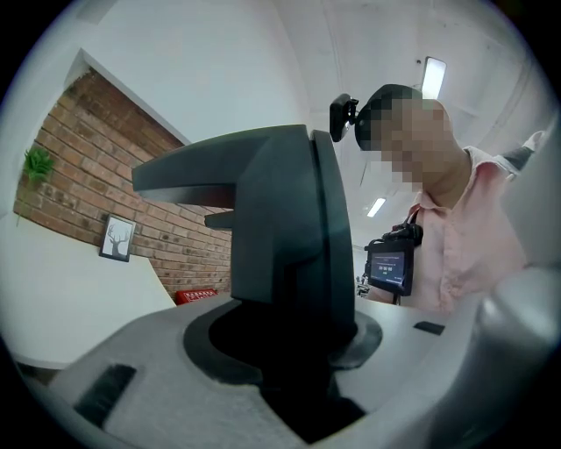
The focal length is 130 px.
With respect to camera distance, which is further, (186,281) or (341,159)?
(341,159)

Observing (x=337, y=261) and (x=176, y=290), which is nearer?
(x=337, y=261)

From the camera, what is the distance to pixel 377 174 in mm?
2000

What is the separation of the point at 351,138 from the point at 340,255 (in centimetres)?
248.1

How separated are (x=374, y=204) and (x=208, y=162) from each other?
3.87 meters

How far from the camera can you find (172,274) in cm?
70.8

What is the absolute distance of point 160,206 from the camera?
0.59 metres

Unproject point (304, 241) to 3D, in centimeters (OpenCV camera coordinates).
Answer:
(1.2, 1.0, 6.6)

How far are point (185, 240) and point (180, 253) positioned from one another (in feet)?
0.30

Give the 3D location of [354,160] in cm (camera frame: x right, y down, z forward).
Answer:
(137.7, -117.6, 215.2)

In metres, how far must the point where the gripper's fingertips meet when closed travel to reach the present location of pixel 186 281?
1.07

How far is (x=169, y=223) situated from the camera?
65.6 centimetres

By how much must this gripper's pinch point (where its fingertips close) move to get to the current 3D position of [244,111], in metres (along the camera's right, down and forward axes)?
(-0.261, -0.815, 0.621)

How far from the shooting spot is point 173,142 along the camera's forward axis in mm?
552

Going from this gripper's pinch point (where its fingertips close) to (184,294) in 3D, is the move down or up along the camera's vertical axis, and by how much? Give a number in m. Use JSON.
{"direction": "down", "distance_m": 0.464}

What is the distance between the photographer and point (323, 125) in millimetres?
1803

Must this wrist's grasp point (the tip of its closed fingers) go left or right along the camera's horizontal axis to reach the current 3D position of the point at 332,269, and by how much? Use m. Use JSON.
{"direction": "right", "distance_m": 0.019}

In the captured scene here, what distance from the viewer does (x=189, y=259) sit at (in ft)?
2.70

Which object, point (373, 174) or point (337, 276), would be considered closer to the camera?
point (337, 276)

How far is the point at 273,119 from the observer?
3.340ft

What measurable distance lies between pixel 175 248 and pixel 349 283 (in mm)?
982

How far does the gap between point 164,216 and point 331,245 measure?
89.5cm

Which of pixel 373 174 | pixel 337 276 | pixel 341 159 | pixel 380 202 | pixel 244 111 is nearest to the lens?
pixel 337 276

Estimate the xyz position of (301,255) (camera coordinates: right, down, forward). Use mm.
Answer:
(10, 17, 65)

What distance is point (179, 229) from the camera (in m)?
0.72

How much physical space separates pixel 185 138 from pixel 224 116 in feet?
0.94

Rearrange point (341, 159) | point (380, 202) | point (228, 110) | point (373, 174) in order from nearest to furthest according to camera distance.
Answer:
point (228, 110) < point (373, 174) < point (341, 159) < point (380, 202)
